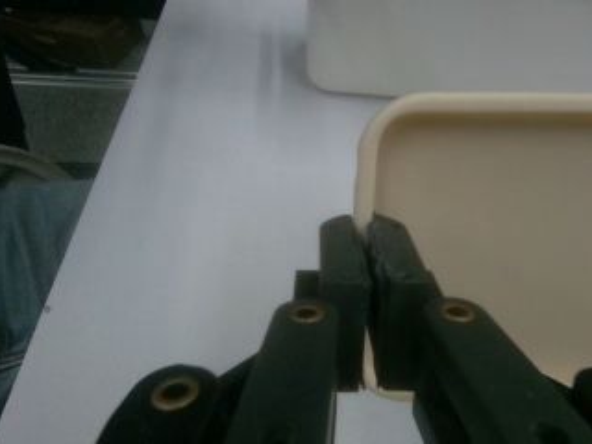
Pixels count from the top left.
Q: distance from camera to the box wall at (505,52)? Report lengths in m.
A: Around 0.266 metres
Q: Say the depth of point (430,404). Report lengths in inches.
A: Around 2.7 inches
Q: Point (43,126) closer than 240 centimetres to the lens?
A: Yes
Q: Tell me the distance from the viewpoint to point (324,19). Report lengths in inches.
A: Around 10.0 inches
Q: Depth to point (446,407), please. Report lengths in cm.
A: Around 6.2 centimetres
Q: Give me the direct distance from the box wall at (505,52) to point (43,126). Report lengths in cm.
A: Around 111.2 centimetres
